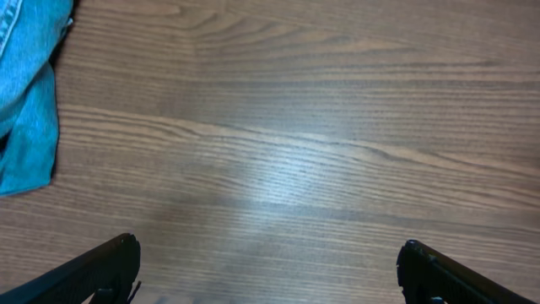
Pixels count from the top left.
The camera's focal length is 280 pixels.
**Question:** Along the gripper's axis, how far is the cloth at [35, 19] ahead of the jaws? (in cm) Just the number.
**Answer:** 18.5

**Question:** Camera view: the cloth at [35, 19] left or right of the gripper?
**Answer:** left

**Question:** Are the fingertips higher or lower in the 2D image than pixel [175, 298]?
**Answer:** higher

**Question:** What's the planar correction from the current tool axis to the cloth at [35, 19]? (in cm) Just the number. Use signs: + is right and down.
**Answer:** [-20.0, -7.2]

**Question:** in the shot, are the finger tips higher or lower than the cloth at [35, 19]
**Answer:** lower

